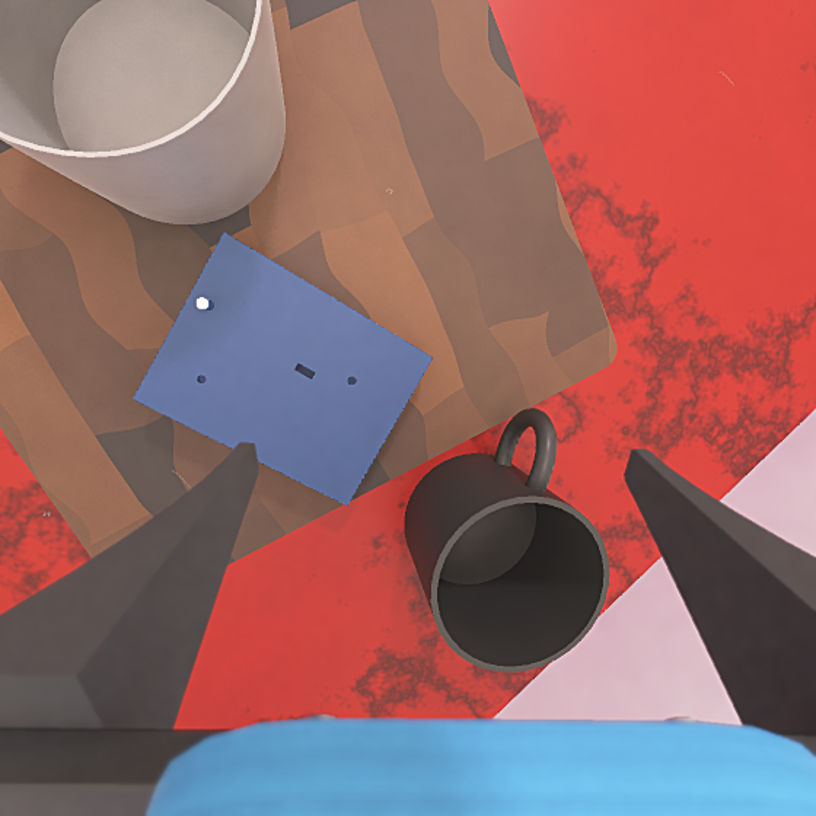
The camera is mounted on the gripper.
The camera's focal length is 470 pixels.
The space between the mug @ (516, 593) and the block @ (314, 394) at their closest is 3.7 cm.
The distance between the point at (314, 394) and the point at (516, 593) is 16.8 cm.
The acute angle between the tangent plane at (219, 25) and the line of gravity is 90°.
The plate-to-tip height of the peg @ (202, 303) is 1.2 cm.
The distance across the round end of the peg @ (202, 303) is 0.5 cm.
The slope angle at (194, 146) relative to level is 89°.
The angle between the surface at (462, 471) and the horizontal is 90°.
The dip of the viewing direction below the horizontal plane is 77°.
